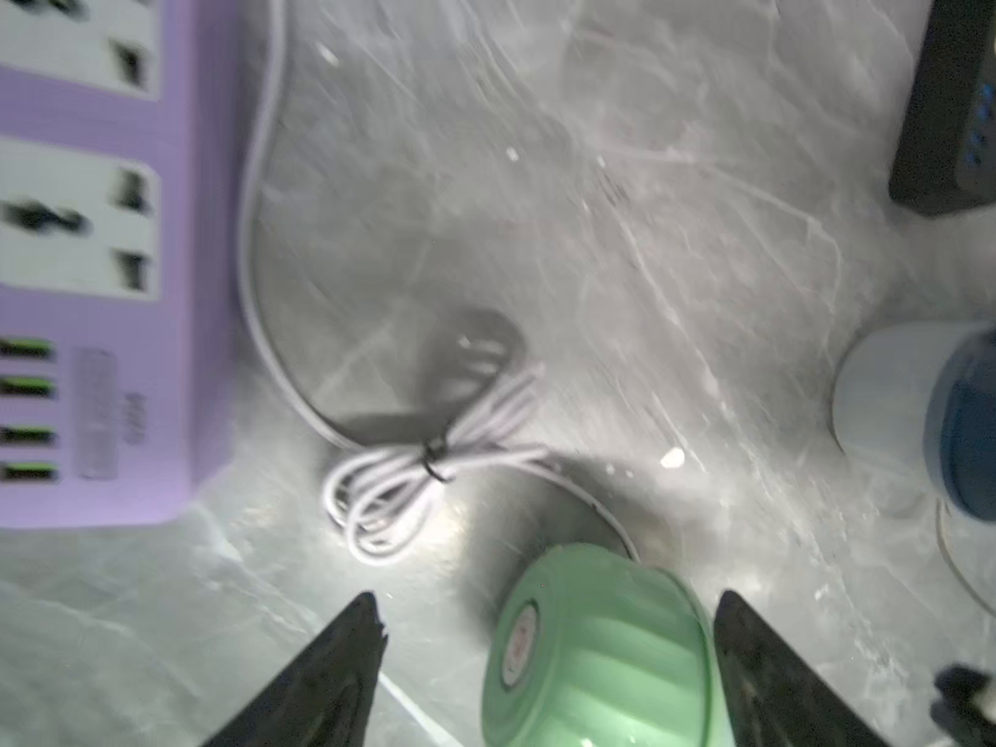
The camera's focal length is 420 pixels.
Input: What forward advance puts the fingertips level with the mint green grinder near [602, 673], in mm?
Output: 9 millimeters forward.
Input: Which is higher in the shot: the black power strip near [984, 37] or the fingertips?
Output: The black power strip near [984, 37] is higher in the shot.
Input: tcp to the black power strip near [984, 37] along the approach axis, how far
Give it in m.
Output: About 0.190 meters.
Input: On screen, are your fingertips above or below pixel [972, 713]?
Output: In the shot, the fingertips are above pixel [972, 713].
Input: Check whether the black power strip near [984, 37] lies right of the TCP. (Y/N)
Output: Y
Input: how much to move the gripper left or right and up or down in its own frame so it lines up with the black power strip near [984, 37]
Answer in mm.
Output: The alignment correction needed for the black power strip near [984, 37] in the gripper's frame is 210 millimeters to the right and 134 millimeters up.
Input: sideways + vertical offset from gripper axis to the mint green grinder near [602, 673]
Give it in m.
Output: To center the mint green grinder near [602, 673] on the tool axis, the gripper moves 0.013 meters to the right and 0.037 meters down.
